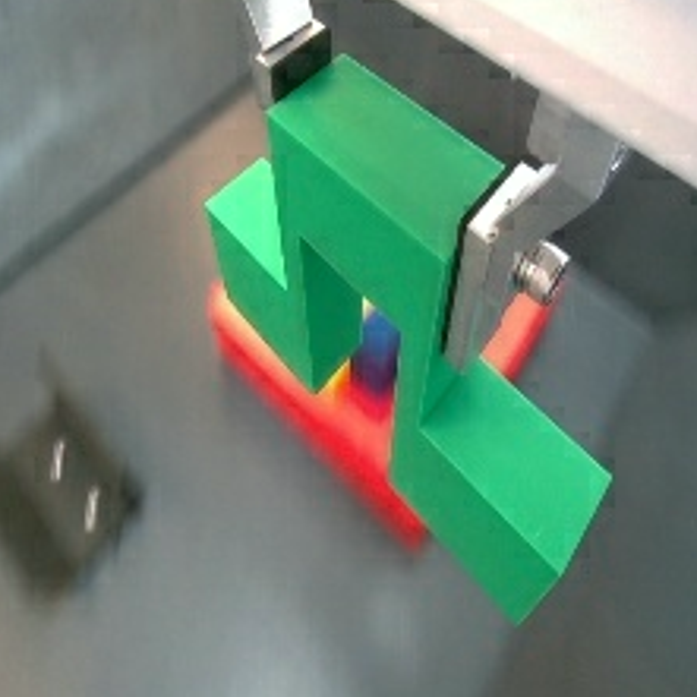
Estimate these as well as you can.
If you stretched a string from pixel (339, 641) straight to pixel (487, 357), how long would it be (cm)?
Close to 20.2 cm.
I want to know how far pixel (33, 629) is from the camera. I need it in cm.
36.4 cm.
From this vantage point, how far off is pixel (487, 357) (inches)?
About 15.8 in from the camera.
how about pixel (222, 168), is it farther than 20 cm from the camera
Yes
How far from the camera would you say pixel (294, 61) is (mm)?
It's about 139 mm away.
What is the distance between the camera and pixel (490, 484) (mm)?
Pixel (490, 484) sits about 149 mm away.
